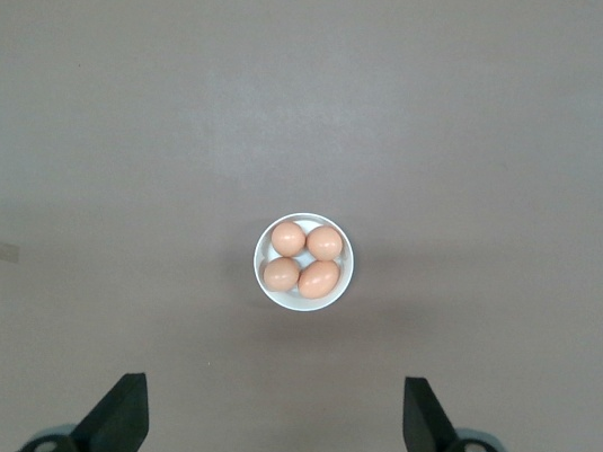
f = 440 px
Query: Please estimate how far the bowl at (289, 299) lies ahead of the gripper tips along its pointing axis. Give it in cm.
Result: 36.1
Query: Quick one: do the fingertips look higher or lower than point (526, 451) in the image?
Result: higher
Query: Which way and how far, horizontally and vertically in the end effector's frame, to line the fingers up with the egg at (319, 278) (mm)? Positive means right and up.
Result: [+27, -42]
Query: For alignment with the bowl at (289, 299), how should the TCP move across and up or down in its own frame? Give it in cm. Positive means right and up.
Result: [-0.9, -7.0]
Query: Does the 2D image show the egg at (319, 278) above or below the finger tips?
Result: above
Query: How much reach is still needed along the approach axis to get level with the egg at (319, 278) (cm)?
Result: 34.9
